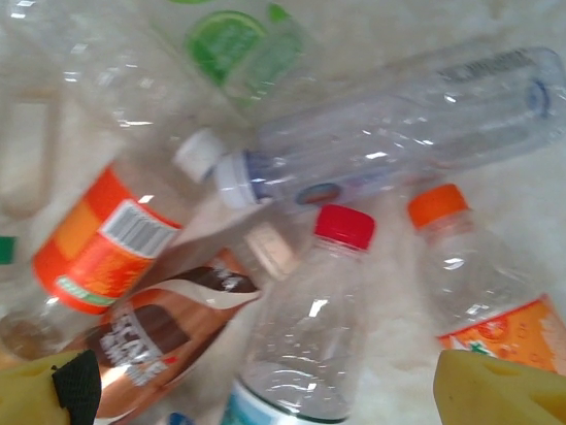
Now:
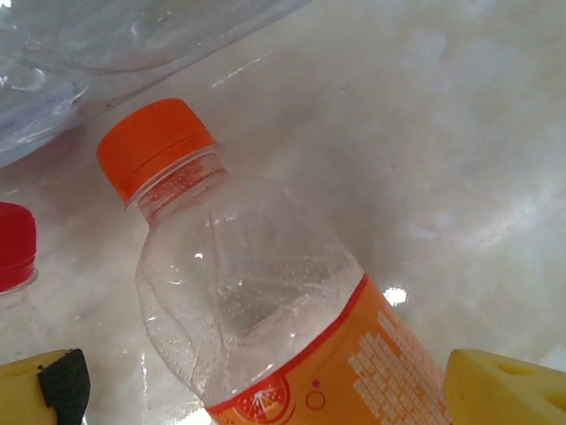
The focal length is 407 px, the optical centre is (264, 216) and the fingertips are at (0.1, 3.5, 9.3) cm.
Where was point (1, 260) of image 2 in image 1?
[359, 237]
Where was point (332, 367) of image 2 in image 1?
[531, 320]
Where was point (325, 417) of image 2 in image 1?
[525, 343]
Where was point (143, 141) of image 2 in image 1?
[435, 203]
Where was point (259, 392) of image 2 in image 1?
[491, 323]
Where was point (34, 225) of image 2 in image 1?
[374, 224]
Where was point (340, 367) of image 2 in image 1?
[535, 321]
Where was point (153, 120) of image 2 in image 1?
[442, 194]
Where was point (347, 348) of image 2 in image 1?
[539, 314]
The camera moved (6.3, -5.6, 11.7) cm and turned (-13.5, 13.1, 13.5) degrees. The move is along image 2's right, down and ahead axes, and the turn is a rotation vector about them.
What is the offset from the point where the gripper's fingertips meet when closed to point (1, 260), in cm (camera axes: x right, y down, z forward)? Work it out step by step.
In image 1: (359, 237)
Lens distortion: small
Without the rotation = (359, 237) rotated by (13.5, -13.1, -13.5) degrees = (257, 130)
Disparity in x = 257 - 1 = 256 px
Pixels from centre = 257 - 264 = -7 px
Depth = (focal length * move right - pixels from centre * move ahead) / disparity = (407 * 6.3 - (-7) * 11.7) / 256 = (2564.1 - (-81.9)) / 256 = 2646 / 256 = 10.3 cm
Right of the camera = (x - centre x) * depth / focal length = (1 - 264) * 10.3 / 407 = -6.7 cm
Down from the camera = (y - centre y) * depth / focal length = (260 - 216) * 10.3 / 407 = 1.1 cm
From the fingertips = (right, down, depth) - fingertips = (-6.7, 1.1, 10.3) - (0.1, 3.5, 9.3) = (-6.8, -2.4, 1.0) cm
Between the fingers? no
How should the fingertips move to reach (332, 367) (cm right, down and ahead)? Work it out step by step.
In image 1: (531, 320)
Lens distortion: small
Without the rotation = (531, 320) rotated by (13.5, -13.1, -13.5) degrees = (415, 170)
Disparity in y = 170 - 367 = -197 px
Pixels from centre = 170 - 216 = -46 px
Depth = (focal length * move down - pixels from centre * move ahead) / disparity = (407 * (-5.6) - (-46) * 11.7) / (-197) = (-2279.2 - (-538.2)) / (-197) = -1741 / (-197) = 8.8 cm
Right of the camera = (x - centre x) * depth / focal length = (332 - 264) * 8.8 / 407 = 1.5 cm
Down from the camera = (y - centre y) * depth / focal length = (367 - 216) * 8.8 / 407 = 3.3 cm
From the fingertips = (right, down, depth) - fingertips = (1.5, 3.3, 8.8) - (0.1, 3.5, 9.3) = (1.4, -0.2, -0.5) cm
Between the fingers? yes
